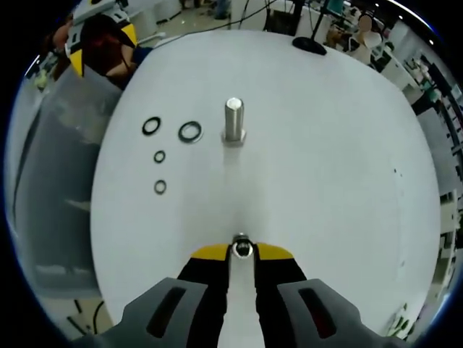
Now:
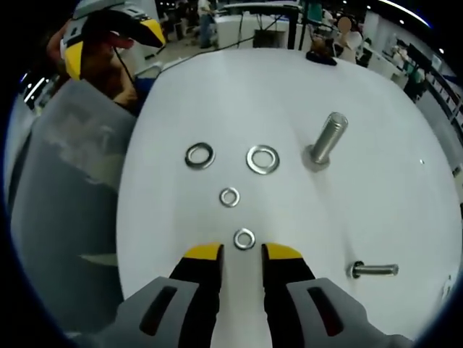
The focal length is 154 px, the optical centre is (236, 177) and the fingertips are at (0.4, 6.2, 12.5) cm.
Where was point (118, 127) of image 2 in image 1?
[108, 100]
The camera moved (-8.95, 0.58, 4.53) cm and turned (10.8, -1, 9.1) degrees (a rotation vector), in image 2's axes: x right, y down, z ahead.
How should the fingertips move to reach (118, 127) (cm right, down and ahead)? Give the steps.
Match in image 1: (108, 100)
Lens distortion: too large to triangulate
Estimated depth ≈ 19.3 cm
Right of the camera ≈ -20.1 cm
Down from the camera ≈ -8.4 cm
From the fingertips = (right, down, depth) - fingertips = (-20.1, -8.4, 19.3) - (0.4, 6.2, 12.5) = (-20.5, -14.6, 6.8) cm
Between the fingers? no
